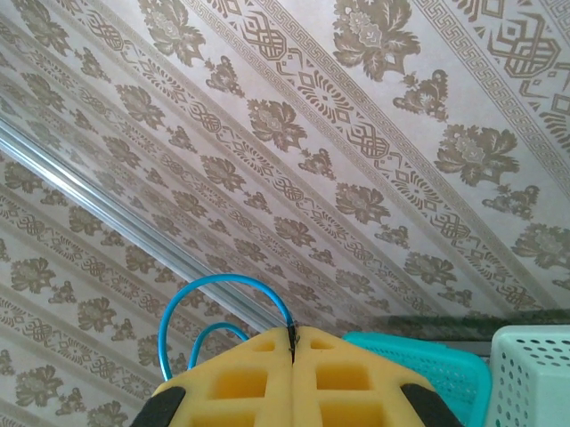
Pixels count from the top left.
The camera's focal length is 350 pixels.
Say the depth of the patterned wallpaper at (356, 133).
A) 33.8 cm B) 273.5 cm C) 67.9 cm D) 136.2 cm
A
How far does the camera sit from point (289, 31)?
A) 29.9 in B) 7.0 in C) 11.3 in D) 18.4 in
C
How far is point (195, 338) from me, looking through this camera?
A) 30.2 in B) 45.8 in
A
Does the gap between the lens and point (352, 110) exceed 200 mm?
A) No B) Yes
B
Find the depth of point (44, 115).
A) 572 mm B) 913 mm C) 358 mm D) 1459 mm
A
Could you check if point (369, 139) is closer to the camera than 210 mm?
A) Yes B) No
B
